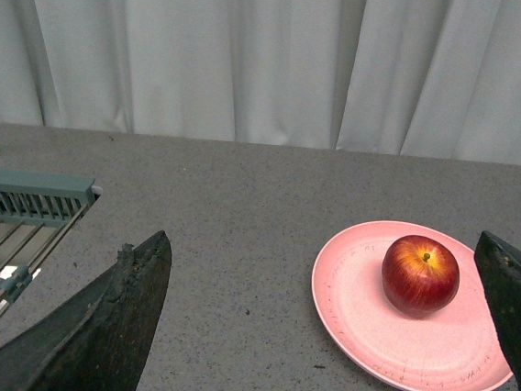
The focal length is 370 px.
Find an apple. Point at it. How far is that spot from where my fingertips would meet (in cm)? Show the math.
Where the fingertips would meet: pixel (322, 242), depth ≈ 10.2 cm
Apple: pixel (419, 267), depth ≈ 37.6 cm
Ahead = object depth - fingertip depth = 37.6 - 10.2 = 27.4 cm
Right of the fingertips ≈ 12.8 cm
Down from the fingertips ≈ 7.5 cm
Distance = √(ahead² + right² + down²) = √(27.4² + 12.8² + 7.5²) = 31.2 cm
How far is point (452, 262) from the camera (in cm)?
38.5
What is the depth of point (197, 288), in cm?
43.2
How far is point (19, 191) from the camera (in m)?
0.596
